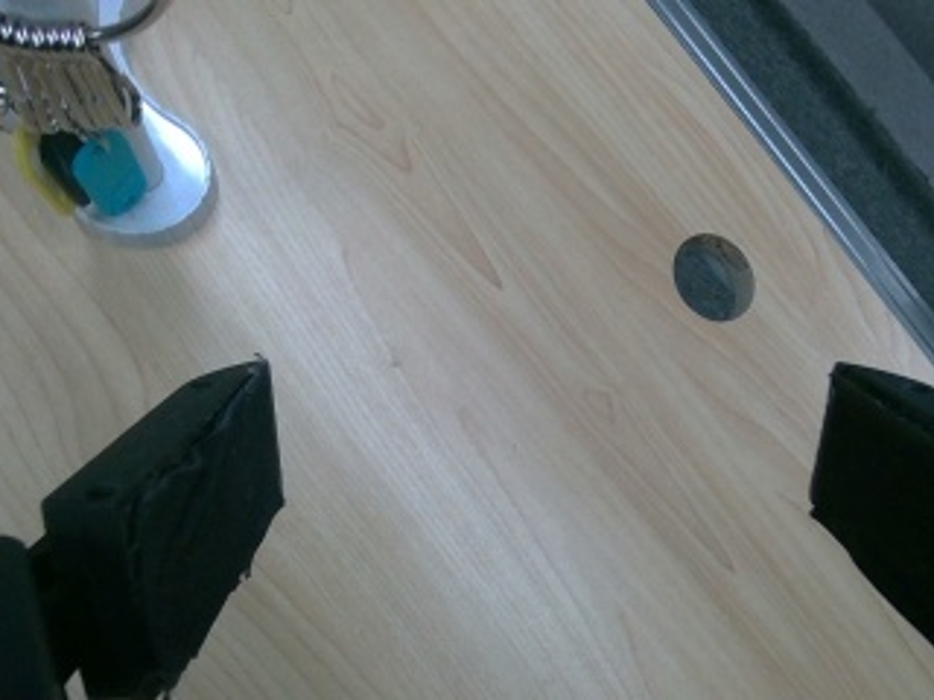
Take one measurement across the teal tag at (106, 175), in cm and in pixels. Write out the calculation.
True span ≈ 2.1 cm
Edge pixels: (83, 187), (135, 161)
Span in the image = √((135 − 83)² + (187 − 161)²) = 58 px
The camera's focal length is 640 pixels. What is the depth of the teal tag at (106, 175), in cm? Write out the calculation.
Distance = focal length × true span ÷ span in the image = 640 × 2.1 ÷ 58 = 23.2 cm
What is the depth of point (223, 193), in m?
0.279
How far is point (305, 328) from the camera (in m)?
0.275
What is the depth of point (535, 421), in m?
0.295
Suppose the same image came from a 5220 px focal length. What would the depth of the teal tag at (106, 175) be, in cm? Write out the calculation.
Distance = focal length × true span ÷ span in the image = 5220 × 2.1 ÷ 58 = 189.0 cm
